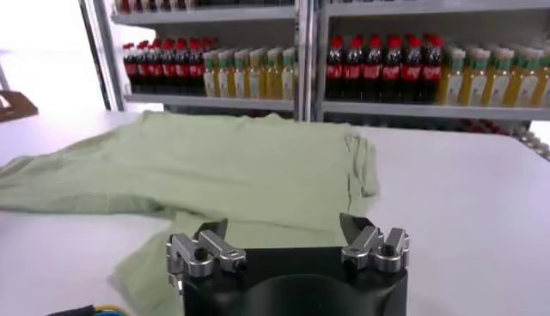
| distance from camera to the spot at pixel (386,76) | 0.836 m. |
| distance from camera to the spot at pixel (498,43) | 0.948 m. |
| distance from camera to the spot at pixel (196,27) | 1.162 m. |
